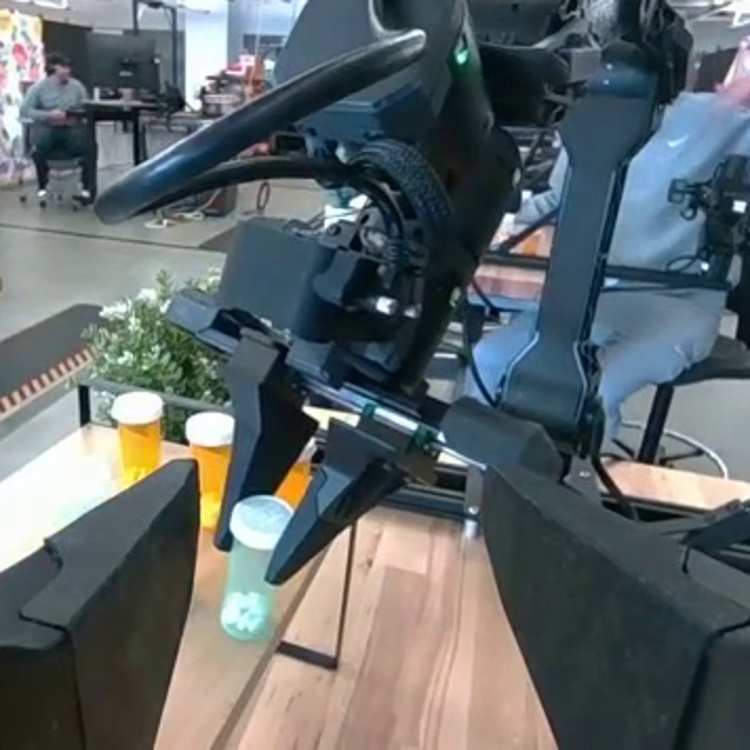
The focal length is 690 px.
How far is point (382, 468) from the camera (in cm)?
25.3
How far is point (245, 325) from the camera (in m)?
0.290
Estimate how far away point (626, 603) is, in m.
0.072
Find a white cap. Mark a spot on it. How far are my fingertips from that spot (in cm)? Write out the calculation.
Where the fingertips would meet: at (356, 495), depth ≈ 11.0 cm
White cap: at (262, 515), depth ≈ 26.7 cm
Forward = object depth - fingertip depth = 26.7 - 11.0 = 15.7 cm
Right of the fingertips ≈ -2.2 cm
Down from the fingertips ≈ 3.5 cm
Total distance = sqrt(forward^2 + right^2 + down^2) = sqrt(15.7^2 + (-2.2)^2 + 3.5^2) = 16.2 cm
